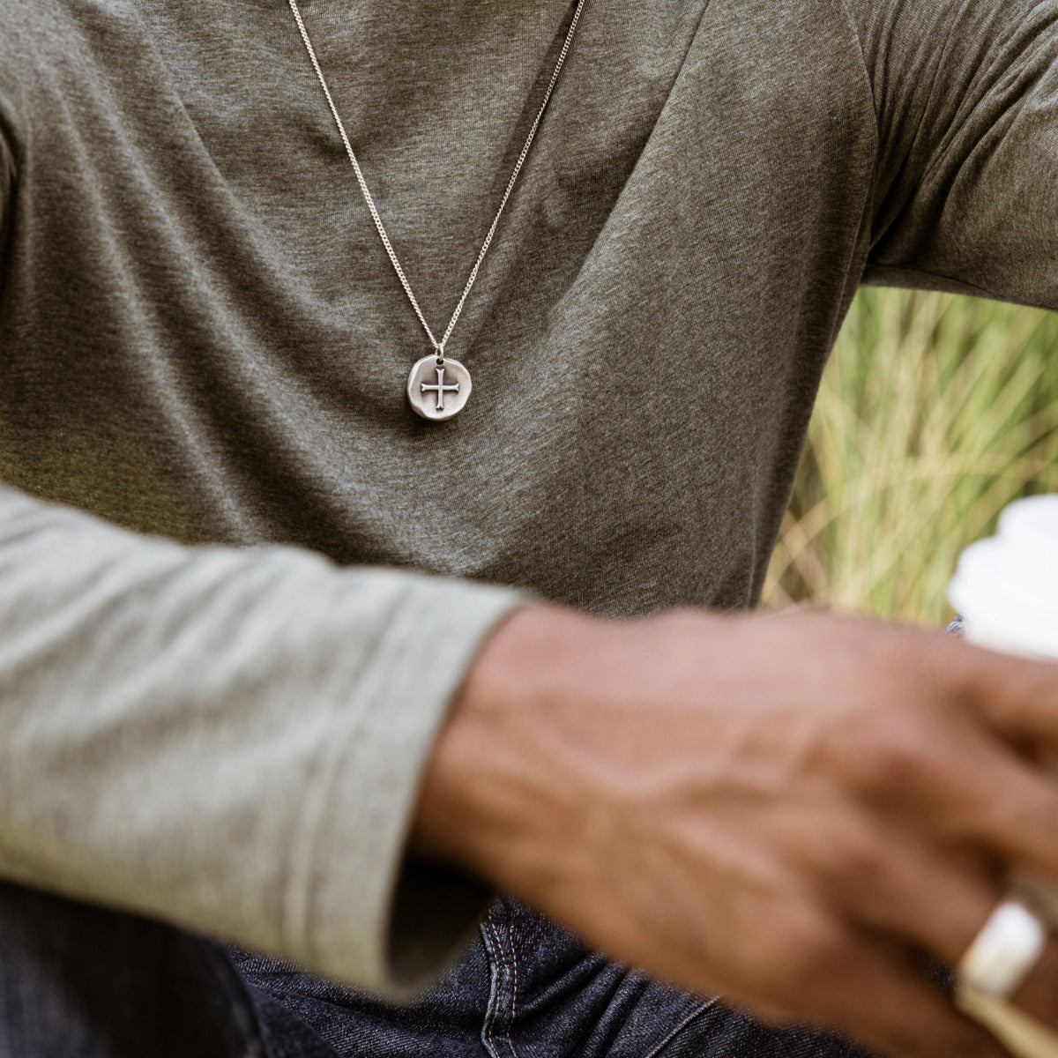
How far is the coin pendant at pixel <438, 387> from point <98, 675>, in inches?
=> 9.4 inches
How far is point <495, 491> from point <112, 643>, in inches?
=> 9.2 inches
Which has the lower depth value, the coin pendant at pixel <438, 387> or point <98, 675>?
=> point <98, 675>
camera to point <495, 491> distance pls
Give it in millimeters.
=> 537 millimeters
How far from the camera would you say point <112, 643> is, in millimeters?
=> 316 millimeters
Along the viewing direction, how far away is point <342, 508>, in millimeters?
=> 524 millimeters
